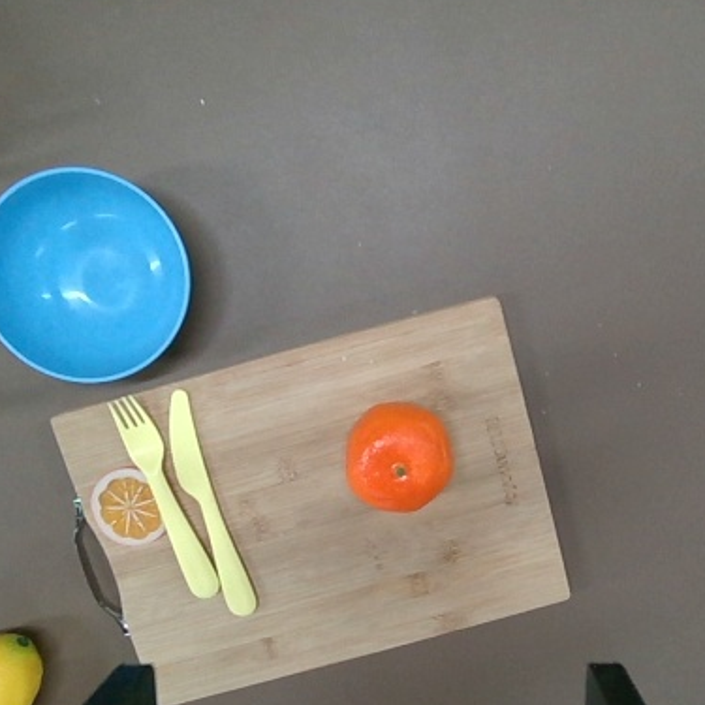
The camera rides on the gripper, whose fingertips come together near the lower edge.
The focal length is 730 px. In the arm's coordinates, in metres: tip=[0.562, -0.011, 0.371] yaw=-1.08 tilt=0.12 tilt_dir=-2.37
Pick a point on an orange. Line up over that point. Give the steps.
Orange: at (399, 444)
Going straight down, the gripper lands at: (387, 388)
Offset right in the picture: about 0.007 m
Offset up in the picture: about -0.025 m
Picture right, in the arm's axes = (cos(yaw), sin(yaw)) = (cos(-1.08), sin(-1.08)) = (0.471, -0.882)
Picture up, in the arm's axes = (-sin(yaw), cos(yaw)) = (0.882, 0.471)
Move = offset right * picture right + offset up * picture up = 0.007 * (0.471, -0.882) + (-0.025) * (0.882, 0.471) = (-0.019, -0.018) m
Target = tip + move = (0.562, -0.011) + (-0.019, -0.018) = (0.543, -0.029) m
Distance to move = sqrt((-0.019)^2 + (-0.018)^2) = 0.026 m
Already lined up (within 0.02 m)? 0.026 >= 0.02, so no
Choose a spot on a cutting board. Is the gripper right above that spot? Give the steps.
Cutting board: at (358, 579)
Going straight down, the gripper lands at: (387, 388)
Offset right in the picture: about -0.026 m
Offset up in the picture: about -0.144 m
Picture right, in the arm's axes = (cos(yaw), sin(yaw)) = (cos(-1.08), sin(-1.08)) = (0.471, -0.882)
Picture up, in the arm's axes = (-sin(yaw), cos(yaw)) = (0.882, 0.471)
Move = offset right * picture right + offset up * picture up = -0.026 * (0.471, -0.882) + (-0.144) * (0.882, 0.471) = (-0.139, -0.045) m
Target = tip + move = (0.562, -0.011) + (-0.139, -0.045) = (0.423, -0.056) m
Distance to move = sqrt((-0.139)^2 + (-0.045)^2) = 0.146 m
Lined up (within 0.02 m)? 0.146 >= 0.02, so no
